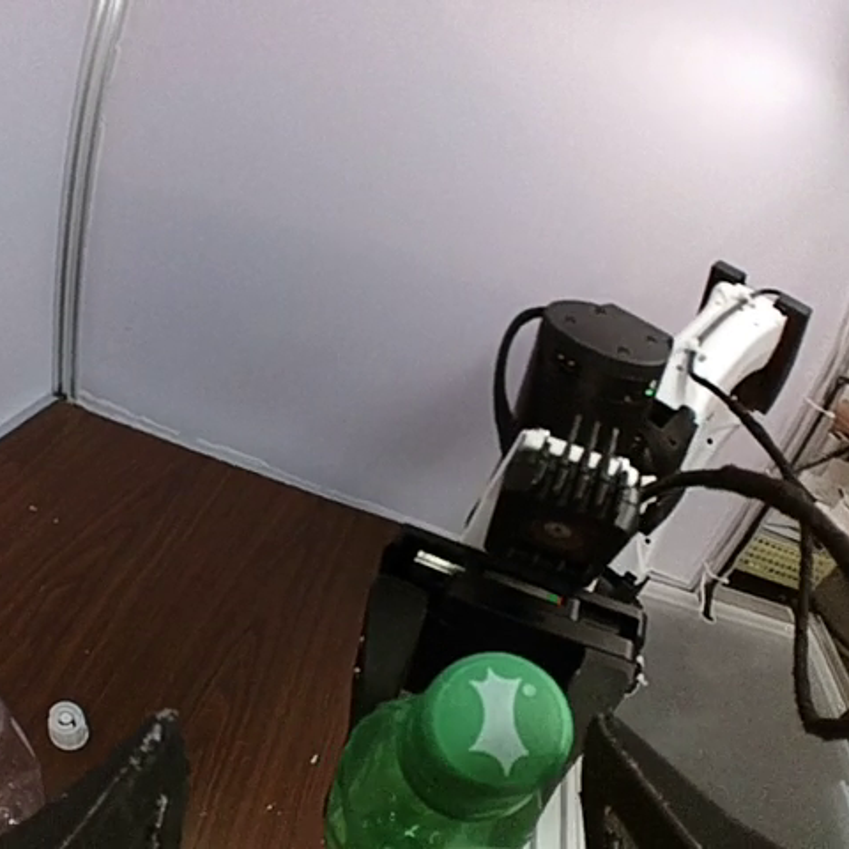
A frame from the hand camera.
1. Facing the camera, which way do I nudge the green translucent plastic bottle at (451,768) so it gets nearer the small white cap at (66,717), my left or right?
Right
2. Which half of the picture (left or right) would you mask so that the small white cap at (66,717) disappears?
Left
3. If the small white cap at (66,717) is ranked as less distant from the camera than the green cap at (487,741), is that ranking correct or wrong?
Wrong
